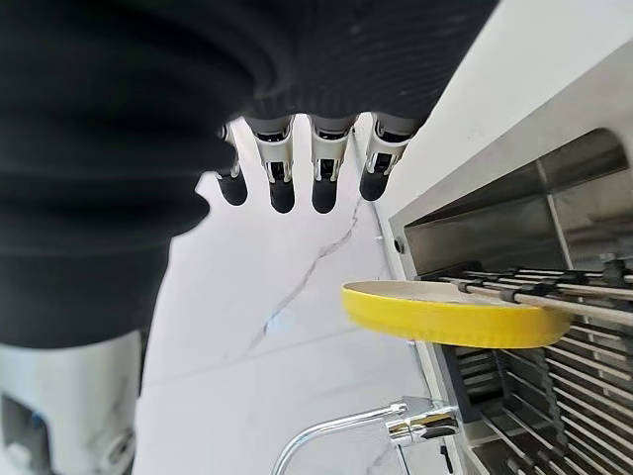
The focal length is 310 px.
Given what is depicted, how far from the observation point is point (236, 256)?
0.65 metres

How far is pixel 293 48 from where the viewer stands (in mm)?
61

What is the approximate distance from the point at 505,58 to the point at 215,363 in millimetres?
649

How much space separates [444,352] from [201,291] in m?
0.46

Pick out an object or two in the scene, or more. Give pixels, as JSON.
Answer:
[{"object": "plate", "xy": [450, 315]}]

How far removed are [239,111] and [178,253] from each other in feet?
2.09

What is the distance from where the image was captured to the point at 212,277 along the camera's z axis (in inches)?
25.64

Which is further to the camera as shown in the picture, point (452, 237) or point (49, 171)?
point (452, 237)

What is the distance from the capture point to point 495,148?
24.7 centimetres

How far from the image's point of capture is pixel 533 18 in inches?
7.07

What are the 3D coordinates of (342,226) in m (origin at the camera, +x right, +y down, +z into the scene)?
(0.084, -0.056, 0.627)

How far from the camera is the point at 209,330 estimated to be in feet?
2.14

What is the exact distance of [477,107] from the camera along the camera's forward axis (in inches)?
10.43

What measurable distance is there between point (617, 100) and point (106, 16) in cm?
20.1

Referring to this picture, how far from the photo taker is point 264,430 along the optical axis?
0.64 meters

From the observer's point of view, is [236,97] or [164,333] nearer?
[236,97]

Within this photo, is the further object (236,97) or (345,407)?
(345,407)

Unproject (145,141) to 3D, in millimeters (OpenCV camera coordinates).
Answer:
(-24, -18, 49)
